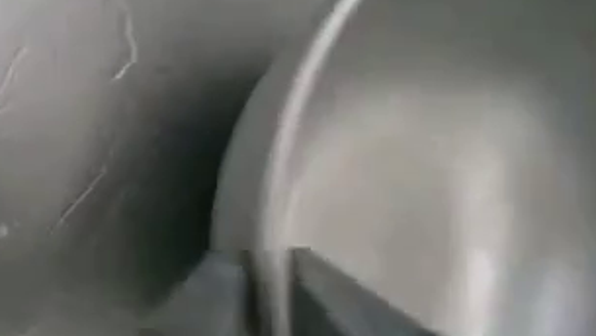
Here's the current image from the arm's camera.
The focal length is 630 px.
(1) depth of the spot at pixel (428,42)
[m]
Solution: 0.157 m
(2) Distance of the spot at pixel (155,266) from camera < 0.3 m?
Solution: Yes
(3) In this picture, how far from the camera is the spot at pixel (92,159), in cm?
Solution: 16.4 cm
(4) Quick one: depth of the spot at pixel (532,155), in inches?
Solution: 7.0 in
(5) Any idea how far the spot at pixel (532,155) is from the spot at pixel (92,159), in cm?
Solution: 11.7 cm
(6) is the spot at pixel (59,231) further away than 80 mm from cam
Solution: Yes
